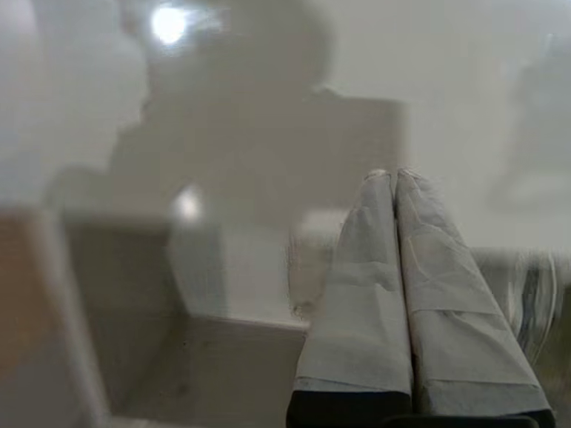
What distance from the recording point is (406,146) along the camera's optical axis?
27.4cm

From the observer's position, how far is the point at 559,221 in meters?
0.267

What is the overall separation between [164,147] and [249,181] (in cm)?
5.9

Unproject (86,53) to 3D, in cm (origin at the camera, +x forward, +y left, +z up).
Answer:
(30.4, 11.8, 9.6)

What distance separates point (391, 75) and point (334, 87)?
0.033 meters

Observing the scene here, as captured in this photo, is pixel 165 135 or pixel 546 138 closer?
pixel 546 138

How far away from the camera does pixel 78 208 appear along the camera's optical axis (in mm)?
363

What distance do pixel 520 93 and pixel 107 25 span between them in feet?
0.781

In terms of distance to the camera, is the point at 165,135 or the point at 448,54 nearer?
the point at 448,54

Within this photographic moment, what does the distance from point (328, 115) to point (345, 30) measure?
1.89 inches

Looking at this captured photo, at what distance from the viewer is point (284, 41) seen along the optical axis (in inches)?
10.56

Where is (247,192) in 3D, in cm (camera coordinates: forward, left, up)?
(31.8, 2.3, 1.4)

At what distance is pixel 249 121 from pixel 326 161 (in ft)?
0.170

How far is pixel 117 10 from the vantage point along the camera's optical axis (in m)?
0.287

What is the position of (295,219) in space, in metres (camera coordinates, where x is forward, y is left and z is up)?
(0.316, -0.008, -0.003)

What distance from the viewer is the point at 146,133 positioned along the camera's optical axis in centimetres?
31.8

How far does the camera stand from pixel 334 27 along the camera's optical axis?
10.13 inches

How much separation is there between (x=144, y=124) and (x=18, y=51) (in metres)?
0.085

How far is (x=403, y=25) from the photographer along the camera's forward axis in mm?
246

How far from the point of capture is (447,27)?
0.240 metres
